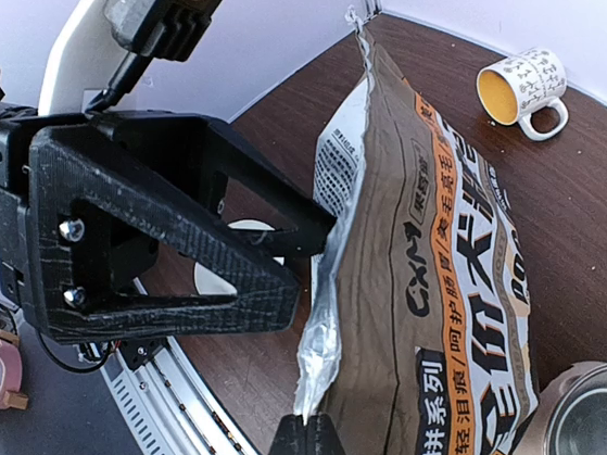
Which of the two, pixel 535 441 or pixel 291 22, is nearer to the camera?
pixel 535 441

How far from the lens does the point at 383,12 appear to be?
0.711 m

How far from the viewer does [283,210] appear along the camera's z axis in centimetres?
14.9

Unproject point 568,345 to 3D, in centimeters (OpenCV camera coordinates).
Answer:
(28.5, 12.6, 31.2)

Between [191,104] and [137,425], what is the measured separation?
0.522 metres

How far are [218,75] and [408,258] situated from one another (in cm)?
58.2

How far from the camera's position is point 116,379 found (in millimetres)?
435

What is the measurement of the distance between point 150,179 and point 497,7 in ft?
2.237

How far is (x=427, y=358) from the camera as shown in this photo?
0.137 metres

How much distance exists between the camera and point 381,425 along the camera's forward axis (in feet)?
0.361

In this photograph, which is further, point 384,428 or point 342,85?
point 342,85

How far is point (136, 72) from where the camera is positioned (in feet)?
0.390

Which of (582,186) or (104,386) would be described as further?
(104,386)

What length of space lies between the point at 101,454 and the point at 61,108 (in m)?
0.481

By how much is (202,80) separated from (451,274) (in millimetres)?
571

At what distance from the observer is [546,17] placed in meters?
0.446

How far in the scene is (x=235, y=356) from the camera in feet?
1.358

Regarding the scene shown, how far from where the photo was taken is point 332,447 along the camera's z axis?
2.83 inches

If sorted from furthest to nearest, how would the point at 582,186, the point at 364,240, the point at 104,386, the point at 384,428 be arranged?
1. the point at 104,386
2. the point at 582,186
3. the point at 364,240
4. the point at 384,428

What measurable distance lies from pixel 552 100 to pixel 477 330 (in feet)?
1.436

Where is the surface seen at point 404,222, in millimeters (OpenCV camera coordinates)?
(45, -2, 160)

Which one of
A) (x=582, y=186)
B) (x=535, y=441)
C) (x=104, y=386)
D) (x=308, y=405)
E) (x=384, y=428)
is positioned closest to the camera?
(x=308, y=405)

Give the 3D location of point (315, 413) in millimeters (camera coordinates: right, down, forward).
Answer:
(3, 48, 88)
